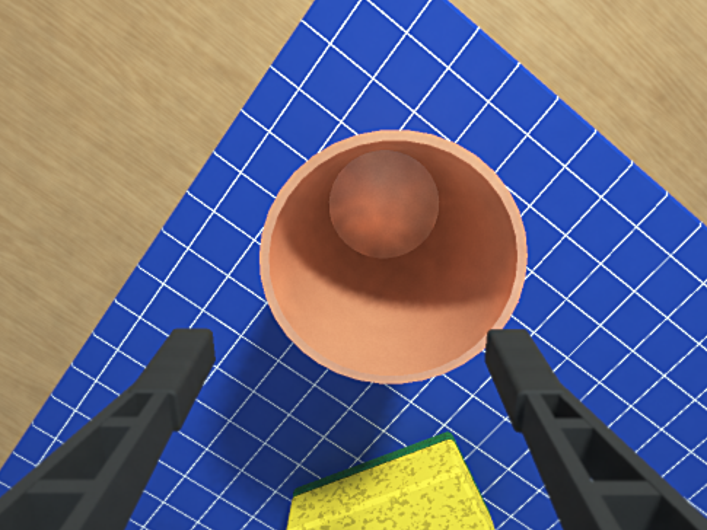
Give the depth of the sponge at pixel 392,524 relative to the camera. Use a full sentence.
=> As far as I can tell, the sponge at pixel 392,524 is 0.273 meters from the camera.
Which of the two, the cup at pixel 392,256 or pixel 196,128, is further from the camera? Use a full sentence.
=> When the cup at pixel 392,256 and pixel 196,128 are compared by camera distance, the farther is pixel 196,128.
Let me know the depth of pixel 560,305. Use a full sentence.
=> In camera coordinates, pixel 560,305 has a depth of 0.268 meters.
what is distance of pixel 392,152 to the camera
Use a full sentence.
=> The camera sees pixel 392,152 at a depth of 0.242 meters.
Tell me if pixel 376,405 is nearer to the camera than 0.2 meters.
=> no
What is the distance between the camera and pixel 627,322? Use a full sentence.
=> The distance between the lens and pixel 627,322 is 0.270 meters.
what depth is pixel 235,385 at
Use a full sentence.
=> Along the camera's viewing axis, pixel 235,385 is 0.288 meters out.
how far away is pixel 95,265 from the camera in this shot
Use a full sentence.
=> The estimated depth of pixel 95,265 from the camera is 1.191 meters.
